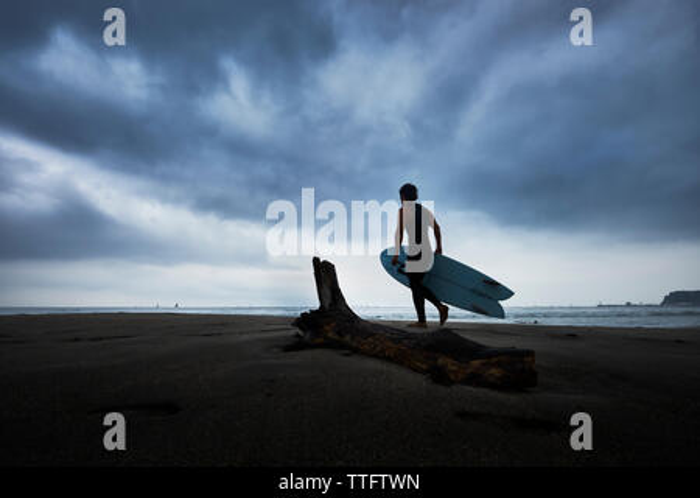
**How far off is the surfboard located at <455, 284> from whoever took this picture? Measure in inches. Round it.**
194 in

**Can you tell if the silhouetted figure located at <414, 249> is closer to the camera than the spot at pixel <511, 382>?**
no

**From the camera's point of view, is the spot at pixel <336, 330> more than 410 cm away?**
no

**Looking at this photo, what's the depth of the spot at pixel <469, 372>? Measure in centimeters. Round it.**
221 cm

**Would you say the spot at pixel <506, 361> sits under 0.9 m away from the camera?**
no

